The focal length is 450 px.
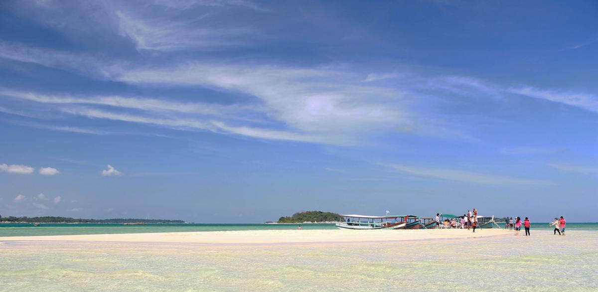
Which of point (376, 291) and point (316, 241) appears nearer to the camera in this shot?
point (376, 291)

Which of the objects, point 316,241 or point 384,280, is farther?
point 316,241

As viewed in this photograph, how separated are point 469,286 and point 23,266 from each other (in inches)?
559

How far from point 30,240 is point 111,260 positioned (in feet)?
67.8

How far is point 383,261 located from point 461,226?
44741mm

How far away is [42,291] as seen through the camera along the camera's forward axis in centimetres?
1052

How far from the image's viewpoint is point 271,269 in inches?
572

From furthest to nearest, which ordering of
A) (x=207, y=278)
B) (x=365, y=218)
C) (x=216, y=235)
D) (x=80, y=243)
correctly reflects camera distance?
(x=365, y=218)
(x=216, y=235)
(x=80, y=243)
(x=207, y=278)

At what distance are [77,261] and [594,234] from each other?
49.4m

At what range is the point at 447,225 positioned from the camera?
5819 cm

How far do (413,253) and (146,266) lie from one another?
11.2 m

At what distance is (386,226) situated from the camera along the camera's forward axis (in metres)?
62.9

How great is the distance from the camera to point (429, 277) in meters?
12.6

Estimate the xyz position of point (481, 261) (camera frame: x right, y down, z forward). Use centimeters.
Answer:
(660, 420, 1645)

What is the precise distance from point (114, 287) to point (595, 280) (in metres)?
12.2

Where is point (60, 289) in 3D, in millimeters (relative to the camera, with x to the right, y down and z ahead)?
(-5701, 3425, 10859)

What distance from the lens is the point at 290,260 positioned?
56.6 ft

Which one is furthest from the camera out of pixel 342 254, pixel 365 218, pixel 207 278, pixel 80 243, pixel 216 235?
pixel 365 218

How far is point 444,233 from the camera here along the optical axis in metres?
43.2

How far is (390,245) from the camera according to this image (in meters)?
26.1

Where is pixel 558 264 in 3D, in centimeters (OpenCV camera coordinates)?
(892, 407, 1562)

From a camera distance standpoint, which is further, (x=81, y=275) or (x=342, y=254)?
(x=342, y=254)

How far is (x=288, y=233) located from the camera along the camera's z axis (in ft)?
148
